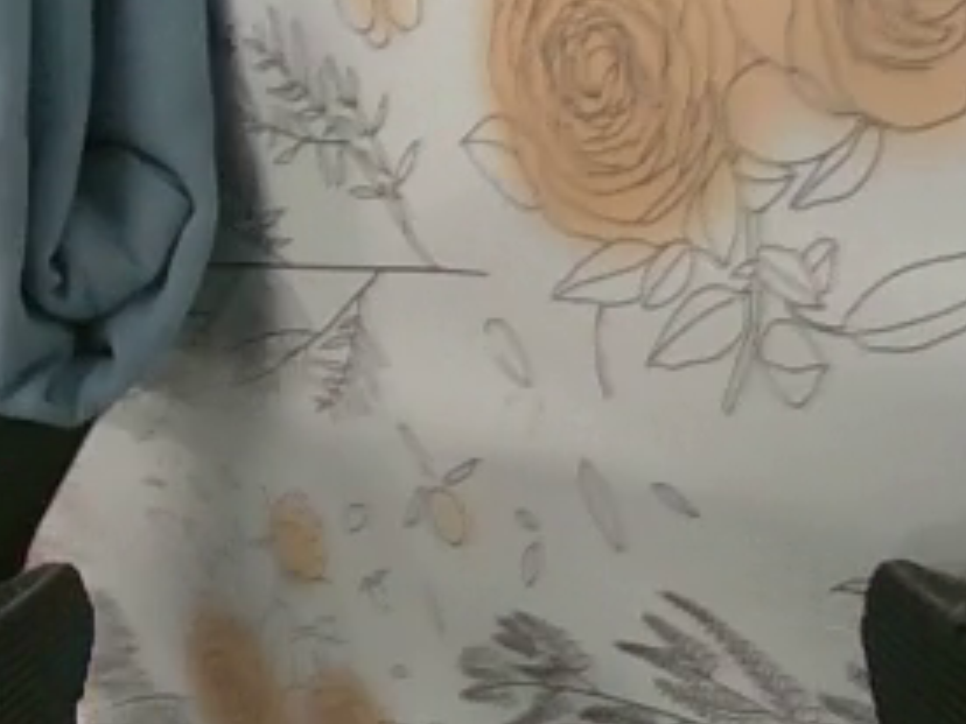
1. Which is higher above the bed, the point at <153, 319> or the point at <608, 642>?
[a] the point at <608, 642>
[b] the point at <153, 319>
[b] the point at <153, 319>
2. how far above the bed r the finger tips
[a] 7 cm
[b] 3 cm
[b] 3 cm
